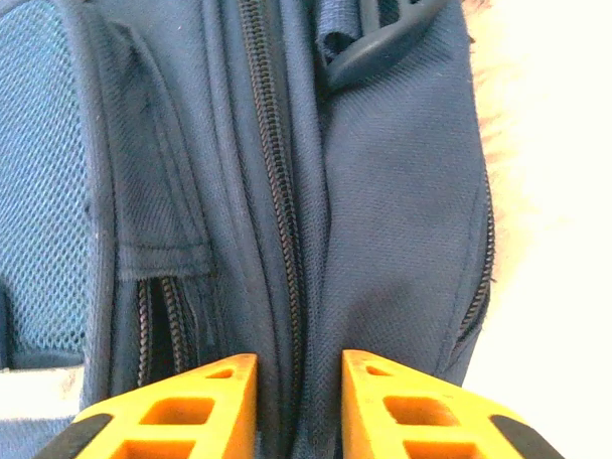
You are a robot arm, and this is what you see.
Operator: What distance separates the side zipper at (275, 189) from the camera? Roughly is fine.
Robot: 9 centimeters
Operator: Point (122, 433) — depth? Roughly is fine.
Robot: 6 centimeters
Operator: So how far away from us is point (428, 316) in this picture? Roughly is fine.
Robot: 10 centimeters
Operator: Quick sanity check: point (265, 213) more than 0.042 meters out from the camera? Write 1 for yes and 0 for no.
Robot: 1
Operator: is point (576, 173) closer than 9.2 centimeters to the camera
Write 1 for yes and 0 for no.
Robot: 0
